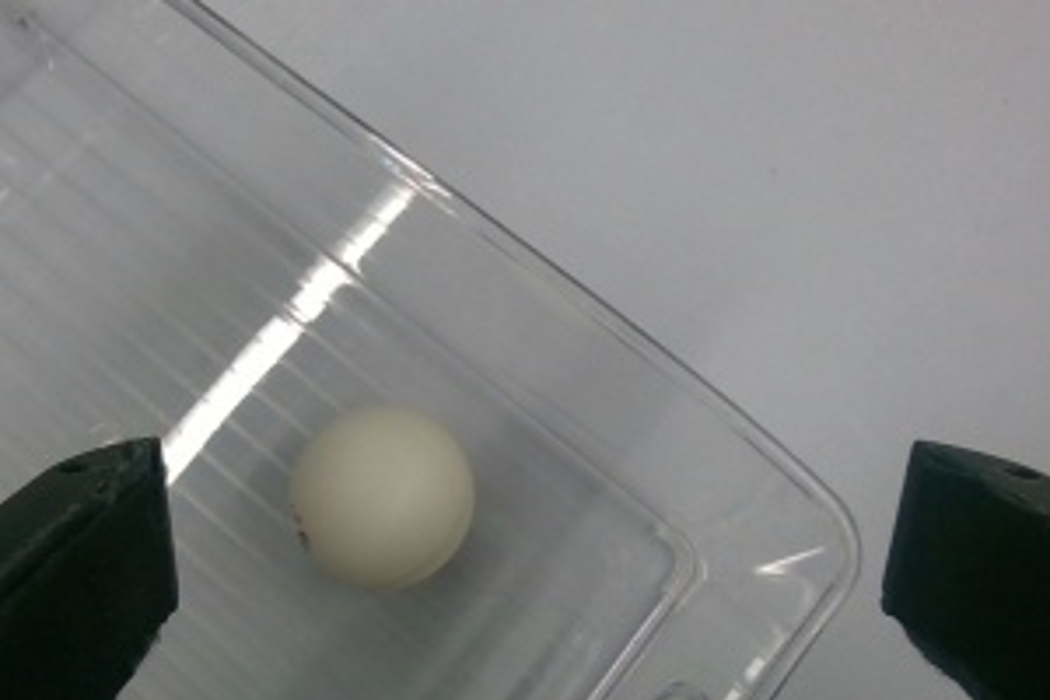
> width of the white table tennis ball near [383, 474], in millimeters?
41 mm
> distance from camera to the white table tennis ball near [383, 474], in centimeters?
16.8 cm
